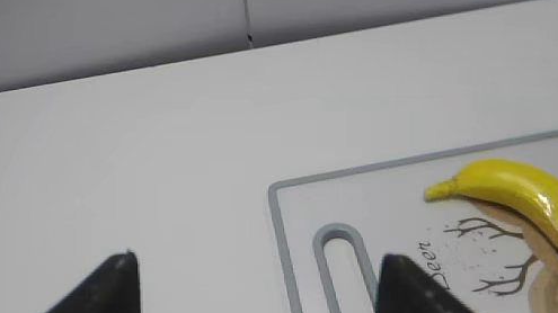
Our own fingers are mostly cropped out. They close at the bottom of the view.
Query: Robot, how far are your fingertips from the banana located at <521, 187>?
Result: 373 mm
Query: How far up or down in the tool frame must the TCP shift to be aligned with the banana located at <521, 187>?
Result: 106 mm down
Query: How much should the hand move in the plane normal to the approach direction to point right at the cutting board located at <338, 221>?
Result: 73 mm to the right, then 148 mm down
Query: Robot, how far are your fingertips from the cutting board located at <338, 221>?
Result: 356 mm
